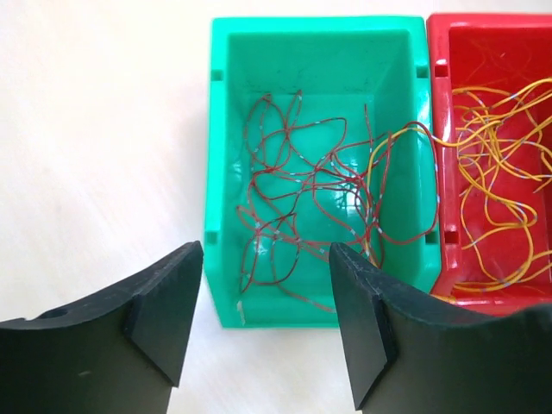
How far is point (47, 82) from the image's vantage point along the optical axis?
268 mm

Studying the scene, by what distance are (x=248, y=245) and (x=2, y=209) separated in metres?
0.195

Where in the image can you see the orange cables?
(500, 172)

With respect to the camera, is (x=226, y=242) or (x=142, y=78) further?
(x=142, y=78)

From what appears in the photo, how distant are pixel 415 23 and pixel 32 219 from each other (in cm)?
29.3

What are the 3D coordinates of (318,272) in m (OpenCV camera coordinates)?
(0.029, 0.044, 0.241)

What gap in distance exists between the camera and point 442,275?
16.3cm

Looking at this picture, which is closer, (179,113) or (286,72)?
(286,72)

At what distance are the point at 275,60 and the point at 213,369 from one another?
0.211 metres

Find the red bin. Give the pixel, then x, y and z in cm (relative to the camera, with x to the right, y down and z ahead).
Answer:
[443, 172], at (8.2, -2.0, 16.6)

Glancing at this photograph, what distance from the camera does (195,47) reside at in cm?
26.7

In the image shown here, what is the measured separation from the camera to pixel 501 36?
186mm

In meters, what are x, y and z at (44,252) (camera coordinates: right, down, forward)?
(-0.177, 0.031, 0.253)

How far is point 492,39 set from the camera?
0.188 m

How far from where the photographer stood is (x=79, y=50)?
27.0 cm

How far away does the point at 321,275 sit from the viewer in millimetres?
241

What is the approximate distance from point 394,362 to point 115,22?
0.316 m

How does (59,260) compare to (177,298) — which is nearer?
(177,298)

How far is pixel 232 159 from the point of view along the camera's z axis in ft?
0.659
